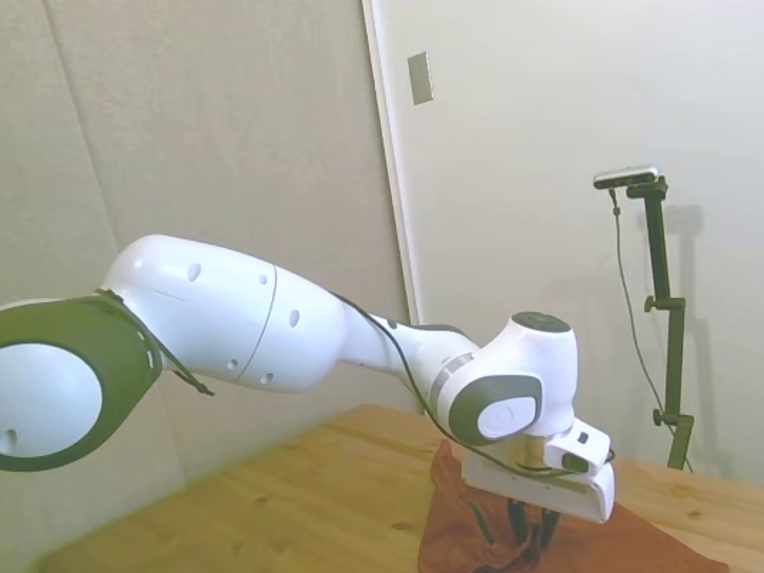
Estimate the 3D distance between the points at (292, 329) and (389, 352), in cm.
20.1
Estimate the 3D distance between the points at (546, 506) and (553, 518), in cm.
1.8
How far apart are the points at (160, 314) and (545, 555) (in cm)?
57.4
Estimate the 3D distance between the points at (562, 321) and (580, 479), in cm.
19.5
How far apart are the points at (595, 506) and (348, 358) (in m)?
0.345
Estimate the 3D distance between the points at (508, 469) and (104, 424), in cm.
48.3
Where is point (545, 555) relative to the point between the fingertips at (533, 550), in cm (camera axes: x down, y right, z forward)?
-0.2, 1.2, -2.2
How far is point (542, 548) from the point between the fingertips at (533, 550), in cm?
2.8
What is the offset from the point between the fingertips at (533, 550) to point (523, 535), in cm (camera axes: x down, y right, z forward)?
-2.4, -1.5, -0.8
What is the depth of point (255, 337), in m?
0.445
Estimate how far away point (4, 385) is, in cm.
32.0
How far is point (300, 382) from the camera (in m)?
0.482
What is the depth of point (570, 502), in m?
0.693
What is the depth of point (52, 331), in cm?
33.8
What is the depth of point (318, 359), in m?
0.477
